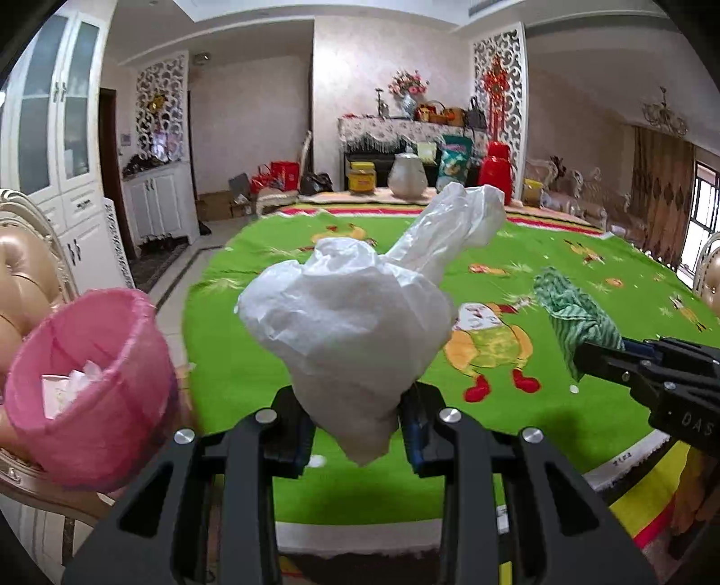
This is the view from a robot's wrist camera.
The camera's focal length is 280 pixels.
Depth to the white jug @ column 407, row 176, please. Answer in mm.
804 millimetres

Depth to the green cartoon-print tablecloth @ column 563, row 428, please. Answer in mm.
154 millimetres

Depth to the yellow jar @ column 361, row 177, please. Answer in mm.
851 millimetres

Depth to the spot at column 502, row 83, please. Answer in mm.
1883 millimetres

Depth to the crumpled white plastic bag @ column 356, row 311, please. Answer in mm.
74 millimetres

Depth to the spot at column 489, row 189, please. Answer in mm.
124 millimetres

